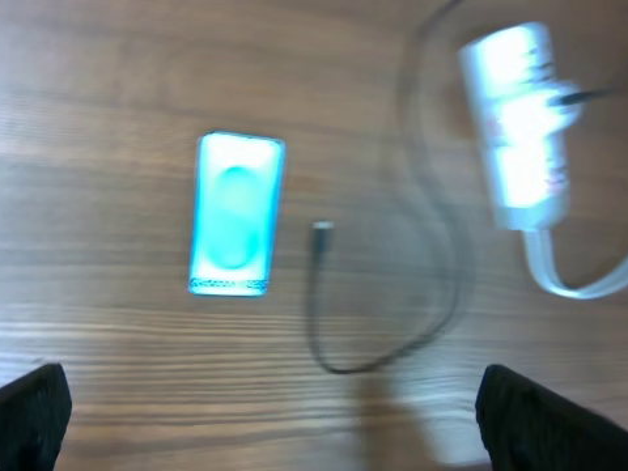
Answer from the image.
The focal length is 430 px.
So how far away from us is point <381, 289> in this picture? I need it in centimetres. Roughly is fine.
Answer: around 45cm
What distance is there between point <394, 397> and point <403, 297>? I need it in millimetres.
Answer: around 117mm
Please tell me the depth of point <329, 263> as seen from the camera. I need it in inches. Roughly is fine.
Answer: around 17in
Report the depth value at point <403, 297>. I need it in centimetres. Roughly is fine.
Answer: around 46cm
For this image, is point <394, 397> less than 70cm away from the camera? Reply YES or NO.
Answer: YES
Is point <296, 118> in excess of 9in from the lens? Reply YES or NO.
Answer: YES
